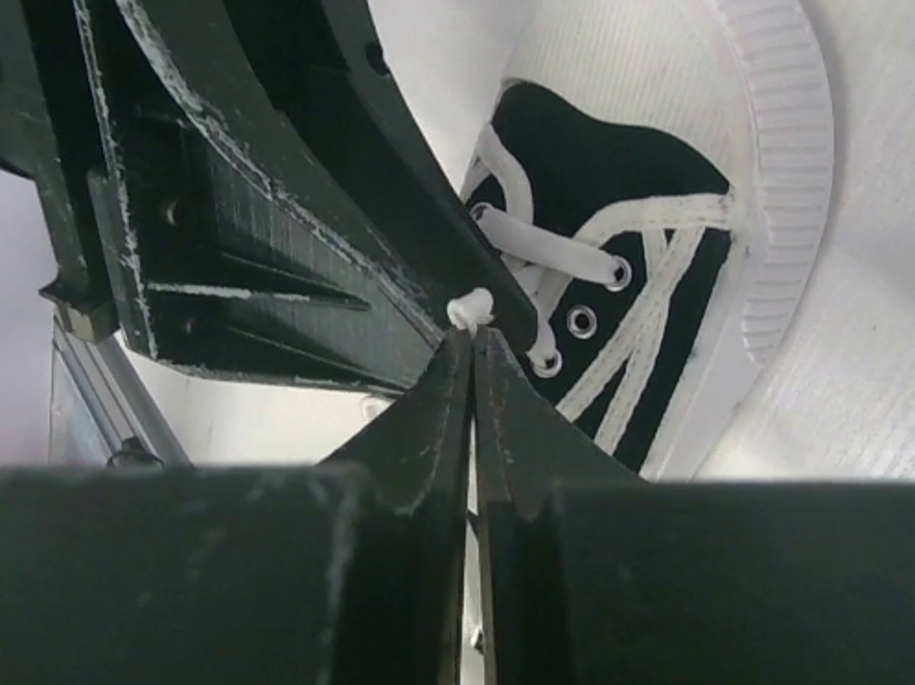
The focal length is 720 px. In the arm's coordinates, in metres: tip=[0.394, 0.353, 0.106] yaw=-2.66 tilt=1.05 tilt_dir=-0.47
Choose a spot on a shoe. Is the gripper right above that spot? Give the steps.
Shoe: pixel (648, 185)
Spot straight below the gripper: (603, 318)
Gap right in the picture ≈ 0.009 m
Gap up in the picture ≈ 0.032 m
Picture right, in the arm's axes = (cos(yaw), sin(yaw)) = (cos(-2.66), sin(-2.66)) = (-0.886, -0.463)
Picture up, in the arm's axes = (-sin(yaw), cos(yaw)) = (0.463, -0.886)
Move = gap right * picture right + gap up * picture up = 0.009 * (-0.886, -0.463) + 0.032 * (0.463, -0.886) = (0.007, -0.033) m
New position = tip + move = (0.394, 0.353) + (0.007, -0.033) = (0.401, 0.320) m
Length of the move = sqrt(0.007^2 + (-0.033)^2) = 0.034 m
Lined up (within 0.02 m)? 0.034 >= 0.02, so no
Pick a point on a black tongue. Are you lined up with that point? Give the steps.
Black tongue: pixel (582, 162)
Spot straight below the gripper: (603, 318)
Gap right in the picture ≈ -0.010 m
Gap up in the picture ≈ 0.039 m
Picture right, in the arm's axes = (cos(yaw), sin(yaw)) = (cos(-2.66), sin(-2.66)) = (-0.886, -0.463)
Picture up, in the arm's axes = (-sin(yaw), cos(yaw)) = (0.463, -0.886)
Move = gap right * picture right + gap up * picture up = -0.010 * (-0.886, -0.463) + 0.039 * (0.463, -0.886) = (0.027, -0.030) m
New position = tip + move = (0.394, 0.353) + (0.027, -0.030) = (0.421, 0.323) m
Length of the move = sqrt(0.027^2 + (-0.030)^2) = 0.040 m
Lined up (within 0.02 m)? 0.040 >= 0.02, so no
